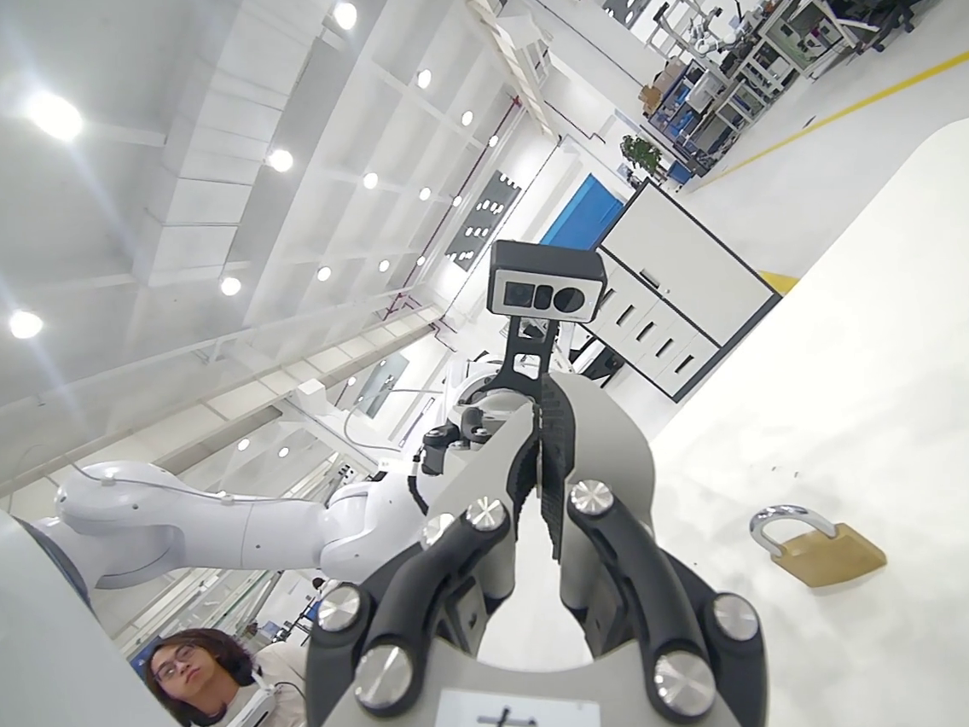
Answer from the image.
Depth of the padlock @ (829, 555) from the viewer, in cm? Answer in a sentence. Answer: The range from the camera to the padlock @ (829, 555) is 20.3 centimeters.
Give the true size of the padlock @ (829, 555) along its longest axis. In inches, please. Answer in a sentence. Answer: In the real world, the longest dimension of the padlock @ (829, 555) is about 2.4 inches.
